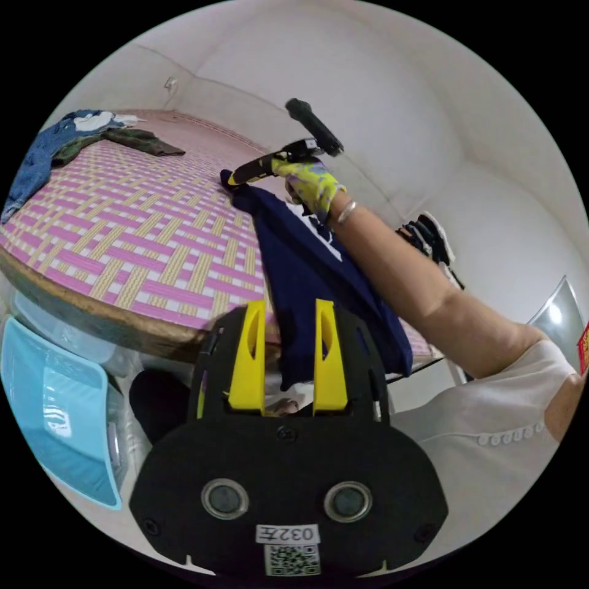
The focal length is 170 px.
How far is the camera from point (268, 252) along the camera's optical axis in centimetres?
24.7

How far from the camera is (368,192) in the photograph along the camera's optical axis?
6.430ft

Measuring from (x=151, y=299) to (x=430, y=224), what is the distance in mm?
1468

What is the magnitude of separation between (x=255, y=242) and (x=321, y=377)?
24.1cm

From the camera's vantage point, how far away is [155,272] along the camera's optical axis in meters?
0.129

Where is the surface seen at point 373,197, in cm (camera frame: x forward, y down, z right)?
(201.1, -143.3, 105.6)

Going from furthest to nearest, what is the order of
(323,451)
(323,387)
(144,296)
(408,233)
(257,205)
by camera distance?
(408,233) → (257,205) → (144,296) → (323,387) → (323,451)

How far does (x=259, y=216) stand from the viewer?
0.994 feet

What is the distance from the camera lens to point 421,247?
980 millimetres

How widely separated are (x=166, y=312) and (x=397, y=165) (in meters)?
2.690

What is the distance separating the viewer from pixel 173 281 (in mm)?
137

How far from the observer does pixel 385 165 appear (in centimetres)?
161.7

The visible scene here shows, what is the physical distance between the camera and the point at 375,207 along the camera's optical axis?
2.142m

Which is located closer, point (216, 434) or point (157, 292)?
point (216, 434)

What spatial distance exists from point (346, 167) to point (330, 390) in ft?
7.733

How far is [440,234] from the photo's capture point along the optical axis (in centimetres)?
87.7

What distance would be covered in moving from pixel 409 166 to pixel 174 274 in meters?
2.785

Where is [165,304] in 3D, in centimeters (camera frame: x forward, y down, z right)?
(12.2, 0.3, -11.1)

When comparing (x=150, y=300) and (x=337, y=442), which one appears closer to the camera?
(x=337, y=442)

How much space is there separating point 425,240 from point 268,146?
5.821ft

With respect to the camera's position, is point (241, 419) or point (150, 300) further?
point (150, 300)

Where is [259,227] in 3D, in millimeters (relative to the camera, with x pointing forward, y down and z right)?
(282, -127, -65)

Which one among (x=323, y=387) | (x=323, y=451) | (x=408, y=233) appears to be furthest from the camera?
(x=408, y=233)
